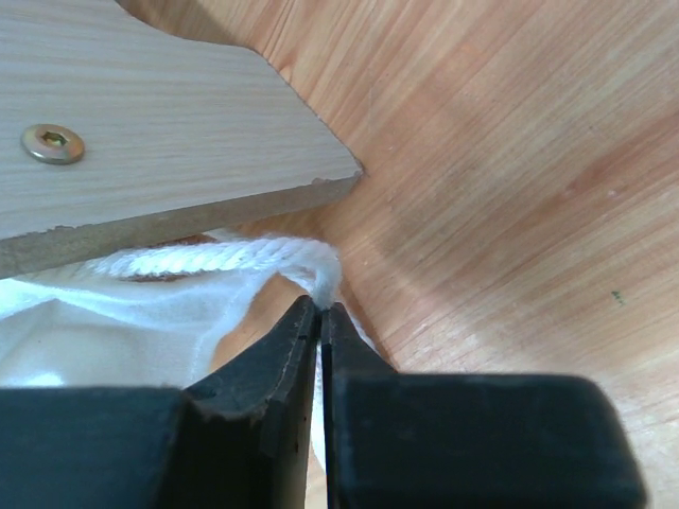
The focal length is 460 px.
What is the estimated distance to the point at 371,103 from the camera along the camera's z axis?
0.525ft

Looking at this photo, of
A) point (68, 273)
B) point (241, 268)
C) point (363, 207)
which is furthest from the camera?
point (363, 207)

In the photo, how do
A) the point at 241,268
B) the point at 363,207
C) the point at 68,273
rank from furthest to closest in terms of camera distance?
the point at 363,207 > the point at 241,268 > the point at 68,273

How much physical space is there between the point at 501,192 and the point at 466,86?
34 millimetres

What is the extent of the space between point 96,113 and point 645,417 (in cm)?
16.9

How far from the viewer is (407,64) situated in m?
0.148

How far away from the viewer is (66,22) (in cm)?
13.1

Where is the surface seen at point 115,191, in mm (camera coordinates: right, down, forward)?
(-50, -14, 100)

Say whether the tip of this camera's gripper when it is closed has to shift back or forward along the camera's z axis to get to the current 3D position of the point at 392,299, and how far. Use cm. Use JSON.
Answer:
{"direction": "forward", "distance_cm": 2.5}

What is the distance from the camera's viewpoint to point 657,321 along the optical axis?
0.395 ft

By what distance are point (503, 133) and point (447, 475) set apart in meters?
0.123

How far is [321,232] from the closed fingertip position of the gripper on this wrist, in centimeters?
4.7

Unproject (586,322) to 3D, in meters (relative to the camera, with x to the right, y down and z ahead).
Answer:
(0.072, 0.020, 0.132)

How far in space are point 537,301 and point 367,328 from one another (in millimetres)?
69

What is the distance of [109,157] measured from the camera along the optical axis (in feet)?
0.347

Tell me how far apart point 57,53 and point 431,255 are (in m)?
0.126

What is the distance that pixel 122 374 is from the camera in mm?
148

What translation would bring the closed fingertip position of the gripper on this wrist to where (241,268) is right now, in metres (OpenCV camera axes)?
(-0.023, -0.013, -0.014)

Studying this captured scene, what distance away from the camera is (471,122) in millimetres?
140

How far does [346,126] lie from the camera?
16.9 cm

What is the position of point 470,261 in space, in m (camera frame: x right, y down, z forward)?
(0.043, 0.002, 0.150)

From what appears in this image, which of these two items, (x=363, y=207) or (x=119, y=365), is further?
(x=363, y=207)

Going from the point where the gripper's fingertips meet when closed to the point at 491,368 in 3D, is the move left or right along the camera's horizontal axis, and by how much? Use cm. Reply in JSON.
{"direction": "right", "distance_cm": 5.8}

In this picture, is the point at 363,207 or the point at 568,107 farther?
the point at 363,207

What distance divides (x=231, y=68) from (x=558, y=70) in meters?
0.109

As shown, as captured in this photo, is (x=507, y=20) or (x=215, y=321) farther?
(x=215, y=321)

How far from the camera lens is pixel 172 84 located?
0.457ft
